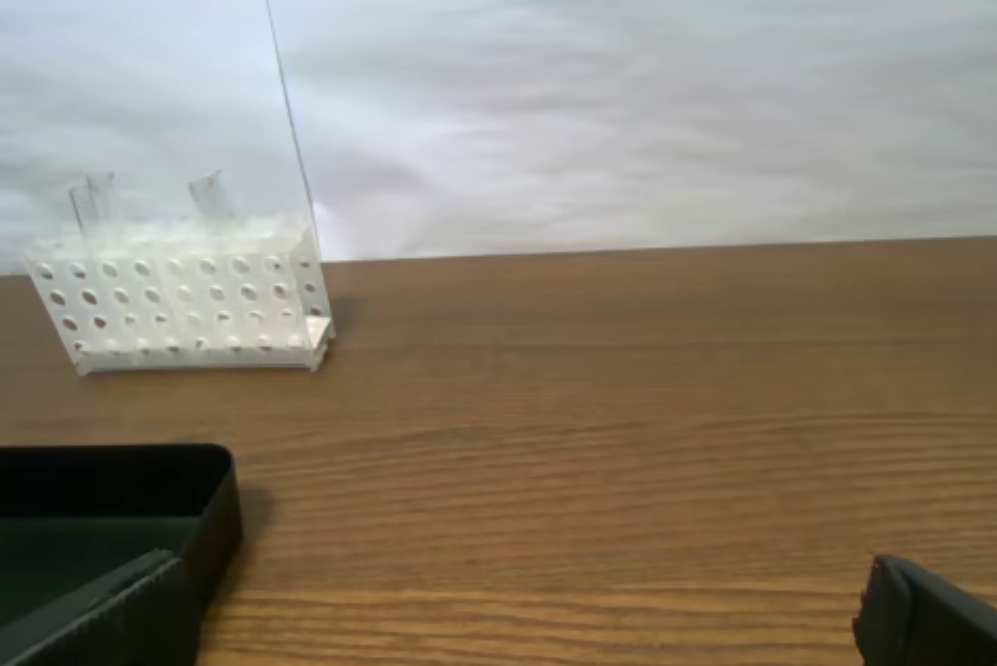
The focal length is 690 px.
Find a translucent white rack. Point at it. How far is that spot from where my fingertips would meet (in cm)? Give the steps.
Where the fingertips would meet: at (527, 596), depth ≈ 9.9 cm
Translucent white rack: at (173, 293), depth ≈ 45.5 cm
Forward = object depth - fingertip depth = 45.5 - 9.9 = 35.6 cm
Right of the fingertips ≈ -23.4 cm
Down from the fingertips ≈ -9.1 cm
Straight-line distance = sqrt(forward^2 + right^2 + down^2) = sqrt(35.6^2 + (-23.4)^2 + (-9.1)^2) = 43.6 cm
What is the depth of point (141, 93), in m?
0.562
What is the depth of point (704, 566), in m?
0.314
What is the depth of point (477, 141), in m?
0.581
